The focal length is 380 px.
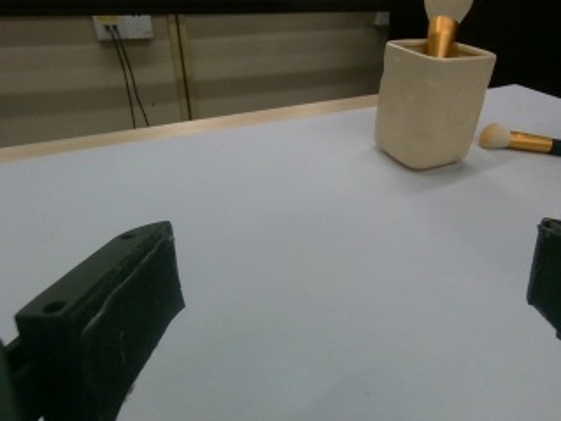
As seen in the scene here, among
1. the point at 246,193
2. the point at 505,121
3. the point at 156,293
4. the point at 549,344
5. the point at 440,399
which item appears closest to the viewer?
the point at 156,293

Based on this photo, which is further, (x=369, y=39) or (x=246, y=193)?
(x=369, y=39)

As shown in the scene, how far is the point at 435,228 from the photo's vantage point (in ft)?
0.95

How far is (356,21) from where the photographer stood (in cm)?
170.0

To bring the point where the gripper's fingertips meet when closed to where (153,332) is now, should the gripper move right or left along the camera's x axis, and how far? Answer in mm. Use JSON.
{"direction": "left", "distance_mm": 47}

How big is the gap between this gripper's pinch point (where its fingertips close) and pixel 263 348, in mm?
118

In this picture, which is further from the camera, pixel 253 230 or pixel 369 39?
pixel 369 39

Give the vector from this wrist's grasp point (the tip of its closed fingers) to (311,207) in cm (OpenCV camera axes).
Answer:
(0.6, -1.0, 20.4)

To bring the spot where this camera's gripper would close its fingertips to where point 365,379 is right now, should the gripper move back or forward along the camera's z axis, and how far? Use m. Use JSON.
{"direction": "forward", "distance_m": 0.076}

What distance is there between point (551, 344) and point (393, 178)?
194 mm

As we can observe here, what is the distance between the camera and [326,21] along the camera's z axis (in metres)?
1.64

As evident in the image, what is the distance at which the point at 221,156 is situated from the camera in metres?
0.39

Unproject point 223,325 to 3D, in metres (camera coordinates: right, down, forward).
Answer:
(-0.032, 0.065, 0.219)

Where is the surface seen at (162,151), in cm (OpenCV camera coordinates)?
(-11.9, -6.0, 39.9)

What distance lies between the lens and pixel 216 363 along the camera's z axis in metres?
0.20

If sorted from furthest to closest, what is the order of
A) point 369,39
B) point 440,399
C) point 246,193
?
point 369,39 → point 246,193 → point 440,399

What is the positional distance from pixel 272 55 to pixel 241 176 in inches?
54.58

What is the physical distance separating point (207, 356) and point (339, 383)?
69 millimetres

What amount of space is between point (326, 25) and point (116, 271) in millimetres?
1789

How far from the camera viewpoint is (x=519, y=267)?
9.93 inches

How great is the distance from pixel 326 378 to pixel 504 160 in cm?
32.8

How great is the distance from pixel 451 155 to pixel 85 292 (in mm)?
366

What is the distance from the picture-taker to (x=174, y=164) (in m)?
0.38

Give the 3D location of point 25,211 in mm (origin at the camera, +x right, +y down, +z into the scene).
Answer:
(-196, 1, 313)

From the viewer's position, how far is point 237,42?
4.964 feet

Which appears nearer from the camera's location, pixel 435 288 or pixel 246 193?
pixel 435 288

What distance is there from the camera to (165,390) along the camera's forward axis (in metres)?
0.19
